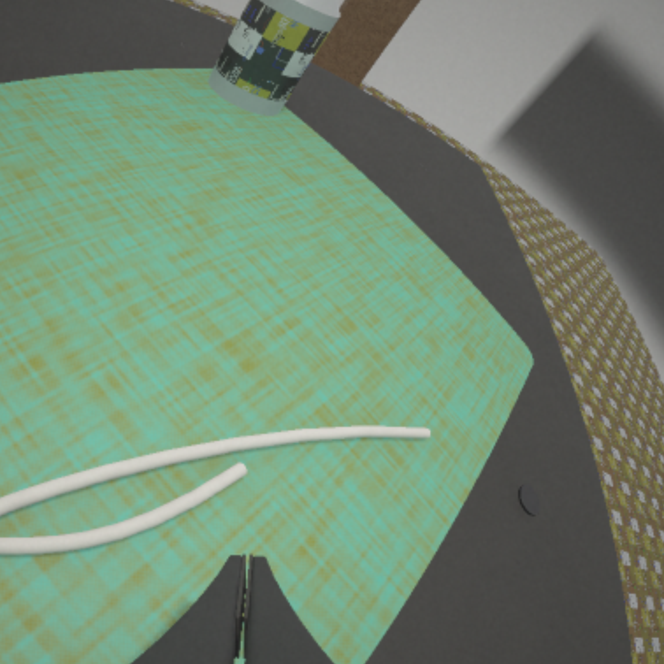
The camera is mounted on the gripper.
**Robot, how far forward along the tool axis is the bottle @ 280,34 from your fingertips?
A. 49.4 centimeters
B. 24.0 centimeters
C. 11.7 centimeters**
B

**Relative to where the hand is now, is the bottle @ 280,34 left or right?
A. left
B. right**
B

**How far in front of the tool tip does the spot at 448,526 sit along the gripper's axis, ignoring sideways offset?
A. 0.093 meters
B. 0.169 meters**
A

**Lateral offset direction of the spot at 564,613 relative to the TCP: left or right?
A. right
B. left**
A

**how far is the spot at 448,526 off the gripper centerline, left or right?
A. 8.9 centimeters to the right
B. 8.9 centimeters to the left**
A

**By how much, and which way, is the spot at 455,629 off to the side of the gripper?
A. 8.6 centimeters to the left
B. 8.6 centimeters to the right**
B

